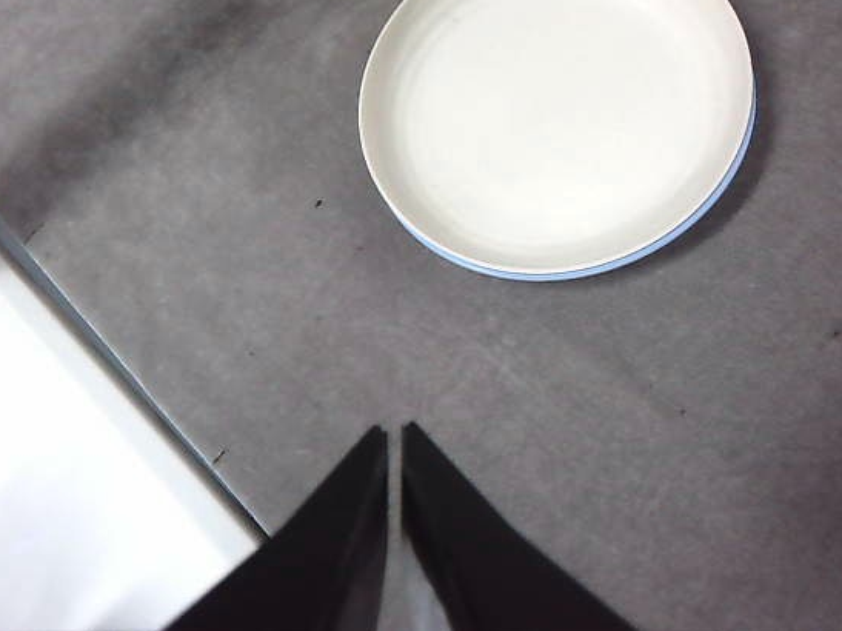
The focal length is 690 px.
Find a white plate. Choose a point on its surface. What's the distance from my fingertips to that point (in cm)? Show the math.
Where the fingertips would meet: at (396, 447), depth ≈ 12.3 cm
White plate: at (557, 97), depth ≈ 39.0 cm
Forward = object depth − fingertip depth = 39.0 − 12.3 = 26.7 cm
Right of the fingertips ≈ 9.3 cm
Down from the fingertips ≈ -13.3 cm
Straight-line distance = √(forward² + right² + down²) = √(26.7² + 9.3² + (-13.3)²) = 31.2 cm
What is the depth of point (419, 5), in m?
0.41
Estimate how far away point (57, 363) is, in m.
0.43
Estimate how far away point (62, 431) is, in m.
0.41
